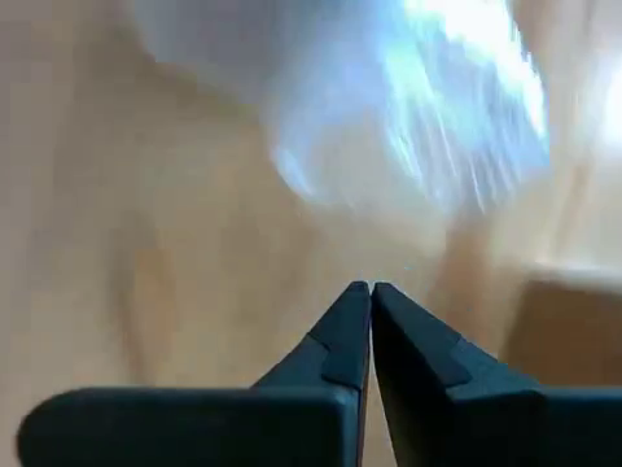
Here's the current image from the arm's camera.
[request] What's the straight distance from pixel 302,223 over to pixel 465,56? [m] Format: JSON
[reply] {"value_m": 0.125}
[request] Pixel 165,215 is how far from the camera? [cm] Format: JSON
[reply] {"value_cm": 20.4}
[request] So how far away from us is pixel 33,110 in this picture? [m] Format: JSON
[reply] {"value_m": 0.191}
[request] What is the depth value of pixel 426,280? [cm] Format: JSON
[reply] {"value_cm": 23.0}
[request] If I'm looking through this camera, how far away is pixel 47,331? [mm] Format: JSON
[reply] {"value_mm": 202}
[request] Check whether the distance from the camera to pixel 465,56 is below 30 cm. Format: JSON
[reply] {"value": true}
